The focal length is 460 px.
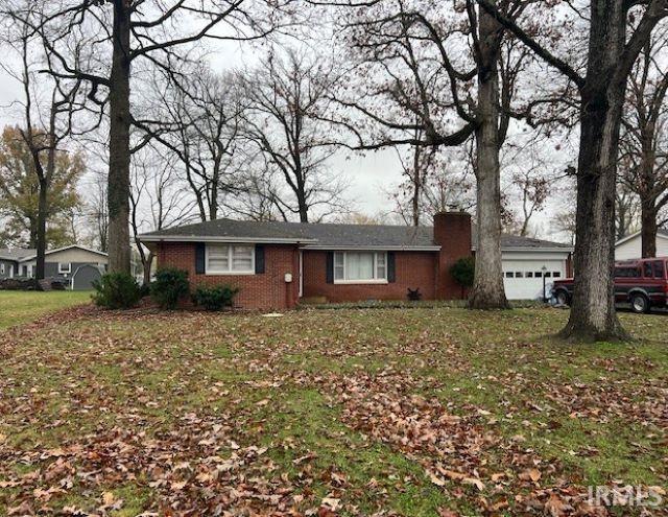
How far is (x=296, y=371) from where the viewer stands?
23.1ft

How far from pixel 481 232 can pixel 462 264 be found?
6.73 metres

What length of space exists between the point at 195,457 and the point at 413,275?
704 inches

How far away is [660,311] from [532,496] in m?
16.8

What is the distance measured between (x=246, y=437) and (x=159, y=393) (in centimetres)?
198

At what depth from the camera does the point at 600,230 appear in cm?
835

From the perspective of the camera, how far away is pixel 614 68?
26.6 feet

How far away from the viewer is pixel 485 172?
14.5 metres

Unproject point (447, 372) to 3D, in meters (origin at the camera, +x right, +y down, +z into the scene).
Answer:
(1.70, 1.71, 6.97)

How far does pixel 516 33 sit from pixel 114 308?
14.4 metres

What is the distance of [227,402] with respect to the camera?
5.71 meters

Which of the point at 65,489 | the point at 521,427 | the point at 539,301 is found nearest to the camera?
the point at 65,489

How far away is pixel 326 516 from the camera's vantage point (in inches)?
135

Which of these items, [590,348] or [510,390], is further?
[590,348]

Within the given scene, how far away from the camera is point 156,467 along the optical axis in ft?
13.5

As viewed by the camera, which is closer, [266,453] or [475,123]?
[266,453]

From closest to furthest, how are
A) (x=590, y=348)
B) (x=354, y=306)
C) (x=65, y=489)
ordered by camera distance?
1. (x=65, y=489)
2. (x=590, y=348)
3. (x=354, y=306)

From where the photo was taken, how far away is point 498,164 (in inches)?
575

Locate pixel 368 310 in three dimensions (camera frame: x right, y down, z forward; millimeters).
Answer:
(1176, 1755, 15609)

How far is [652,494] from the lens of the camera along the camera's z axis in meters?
3.63

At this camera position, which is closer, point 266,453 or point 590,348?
point 266,453

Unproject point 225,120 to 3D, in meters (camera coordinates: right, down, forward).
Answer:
(-7.06, -9.00, 30.31)

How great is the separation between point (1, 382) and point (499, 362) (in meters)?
7.37
